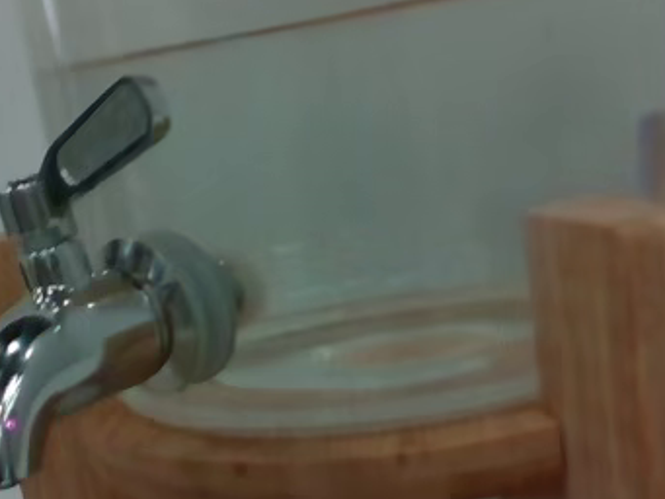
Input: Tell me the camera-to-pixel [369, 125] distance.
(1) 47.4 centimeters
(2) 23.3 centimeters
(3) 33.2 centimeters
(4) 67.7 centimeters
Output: (2) 23.3 centimeters
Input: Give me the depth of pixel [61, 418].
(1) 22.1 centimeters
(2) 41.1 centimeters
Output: (1) 22.1 centimeters
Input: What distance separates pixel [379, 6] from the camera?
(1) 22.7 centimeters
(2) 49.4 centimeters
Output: (1) 22.7 centimeters
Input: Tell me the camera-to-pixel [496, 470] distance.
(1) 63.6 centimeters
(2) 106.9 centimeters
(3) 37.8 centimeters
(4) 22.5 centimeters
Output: (4) 22.5 centimeters
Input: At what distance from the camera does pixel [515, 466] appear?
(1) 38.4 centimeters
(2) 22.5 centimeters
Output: (2) 22.5 centimeters
